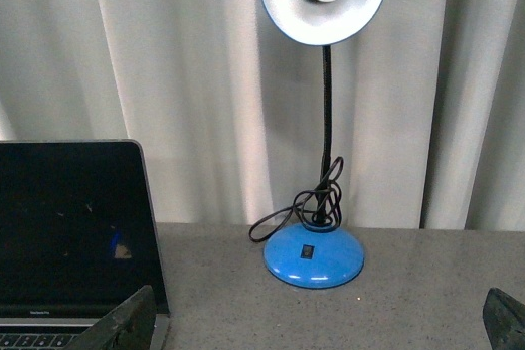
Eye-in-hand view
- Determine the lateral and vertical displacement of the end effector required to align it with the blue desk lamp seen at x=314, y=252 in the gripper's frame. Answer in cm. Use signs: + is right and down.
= 3.6, 24.4
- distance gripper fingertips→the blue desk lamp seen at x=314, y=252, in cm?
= 42.8
